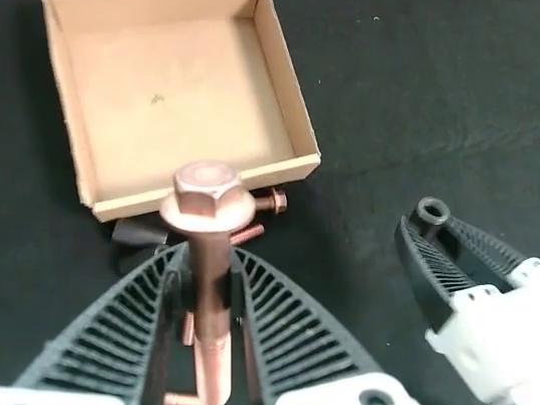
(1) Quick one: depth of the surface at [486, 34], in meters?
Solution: ~0.438 m
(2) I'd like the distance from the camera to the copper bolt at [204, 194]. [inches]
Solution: ~4.2 in
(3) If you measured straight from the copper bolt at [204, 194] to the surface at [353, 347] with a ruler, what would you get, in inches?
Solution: ~1.8 in
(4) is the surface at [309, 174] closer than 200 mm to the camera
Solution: no
